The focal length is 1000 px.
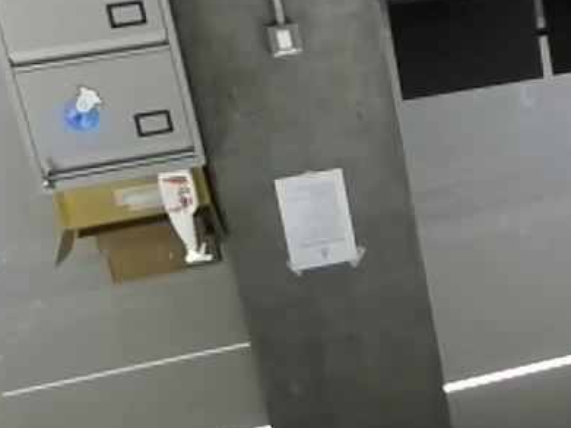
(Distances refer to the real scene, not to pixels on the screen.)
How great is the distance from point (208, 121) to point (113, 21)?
0.36 m

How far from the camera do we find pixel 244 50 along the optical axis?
9.887ft

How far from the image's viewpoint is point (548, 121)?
3.51 meters

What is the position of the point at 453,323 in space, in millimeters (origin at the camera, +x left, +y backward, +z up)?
(-617, -3645, -402)

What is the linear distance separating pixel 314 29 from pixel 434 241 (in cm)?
96.4

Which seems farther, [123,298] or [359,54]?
[123,298]

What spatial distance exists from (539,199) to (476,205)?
234mm

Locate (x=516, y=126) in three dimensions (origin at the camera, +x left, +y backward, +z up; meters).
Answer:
(-0.817, -3.510, 0.316)

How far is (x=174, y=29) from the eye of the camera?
295.9 centimetres

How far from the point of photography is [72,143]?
3001 mm

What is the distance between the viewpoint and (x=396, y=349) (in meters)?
3.18

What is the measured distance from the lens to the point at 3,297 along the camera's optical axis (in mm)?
3556

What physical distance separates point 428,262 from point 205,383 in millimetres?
894

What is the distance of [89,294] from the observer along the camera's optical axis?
3553 millimetres

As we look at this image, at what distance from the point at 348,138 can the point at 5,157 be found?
1.13 m

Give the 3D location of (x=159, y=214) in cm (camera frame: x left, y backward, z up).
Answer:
(36.0, -318.1, -0.6)

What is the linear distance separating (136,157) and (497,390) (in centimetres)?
160.0

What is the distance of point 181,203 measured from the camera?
10.169 feet

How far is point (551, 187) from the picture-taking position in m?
3.55
